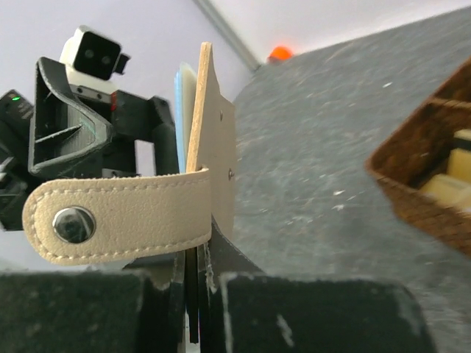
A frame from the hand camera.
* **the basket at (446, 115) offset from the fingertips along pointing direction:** 15 cm
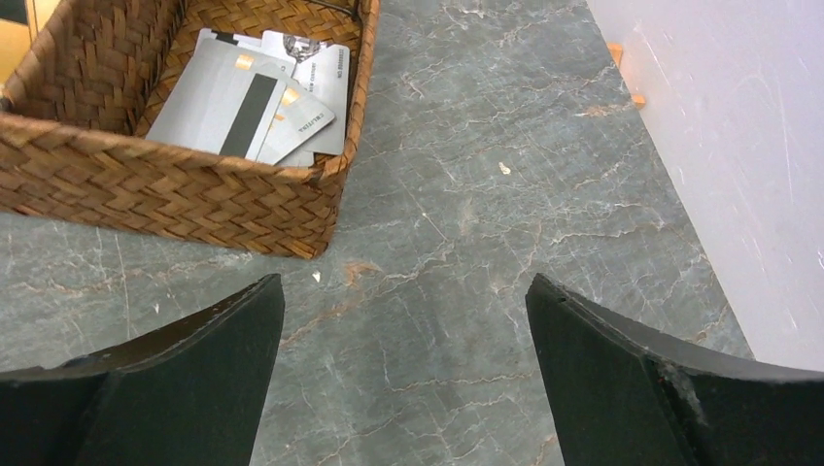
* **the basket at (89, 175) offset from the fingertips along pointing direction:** 3 cm
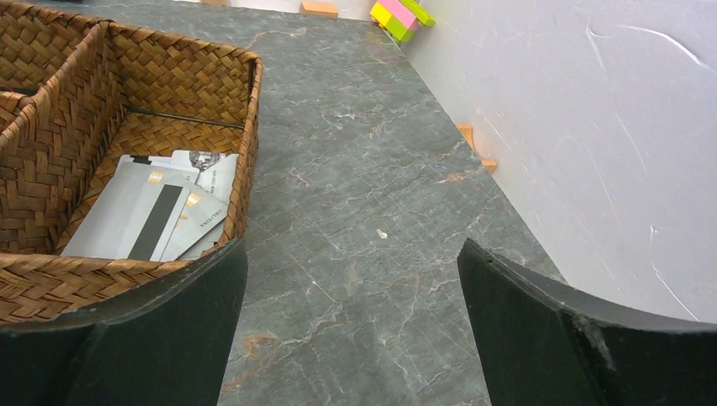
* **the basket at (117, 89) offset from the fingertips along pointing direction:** 16 cm
